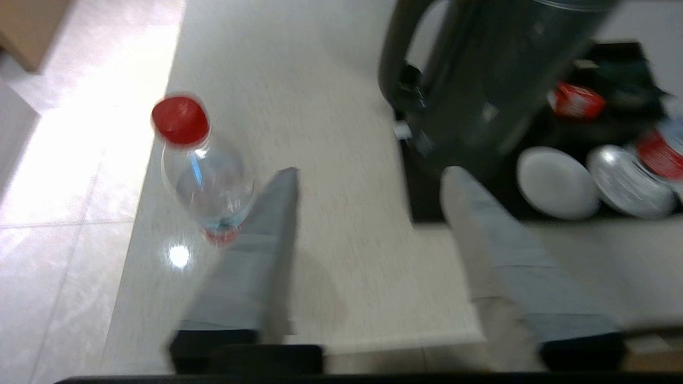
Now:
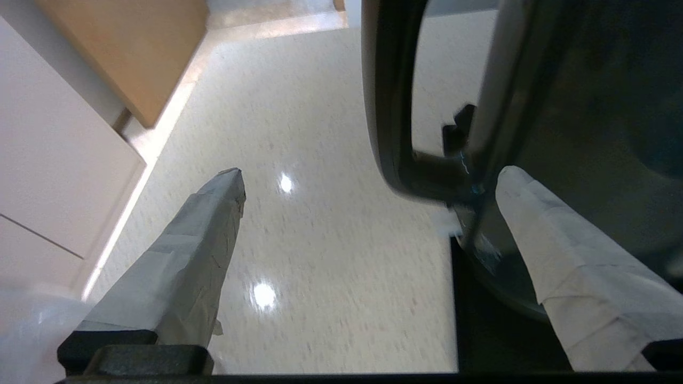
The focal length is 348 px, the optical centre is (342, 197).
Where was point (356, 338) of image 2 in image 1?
[350, 203]
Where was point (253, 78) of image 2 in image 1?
[234, 32]
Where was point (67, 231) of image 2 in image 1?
out of view
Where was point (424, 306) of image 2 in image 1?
[387, 183]
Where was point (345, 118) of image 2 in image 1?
[319, 69]
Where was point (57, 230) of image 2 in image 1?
out of view
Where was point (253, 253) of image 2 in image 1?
[269, 160]
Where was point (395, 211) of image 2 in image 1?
[363, 132]
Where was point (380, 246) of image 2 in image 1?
[357, 153]
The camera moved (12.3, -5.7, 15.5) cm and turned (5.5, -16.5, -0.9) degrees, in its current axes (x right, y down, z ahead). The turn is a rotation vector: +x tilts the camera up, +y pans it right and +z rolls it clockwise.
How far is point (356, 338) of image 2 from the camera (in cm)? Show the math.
Match in image 1: (350, 203)
Lens distortion: small
Without the rotation = (350, 203) rotated by (-5.5, 16.5, 0.9) degrees = (454, 239)
Disparity in y = 239 − 338 = -99 px
Pixels from centre = 239 − 197 = 42 px
Depth = (focal length × move down − pixels from centre × move ahead) ÷ disparity = (348 × (-5.7) − 42 × 15.5) ÷ (-99) = (-1983.6 − 651) ÷ (-99) = -2634.6 ÷ (-99) = 26.6 cm
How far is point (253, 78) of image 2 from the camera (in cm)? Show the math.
Match in image 1: (234, 32)
Lens distortion: small
Without the rotation = (234, 32) rotated by (-5.5, 16.5, 0.9) degrees = (342, 77)
Disparity in x = 342 − 253 = 89 px
Pixels from centre = 342 − 342 = 0 px
Depth = (focal length × move right − pixels from centre × move ahead) ÷ disparity = (348 × 12.3 − 0 × 15.5) ÷ 89 = (4280.4 − 0) ÷ 89 = 4280.4 ÷ 89 = 48.1 cm
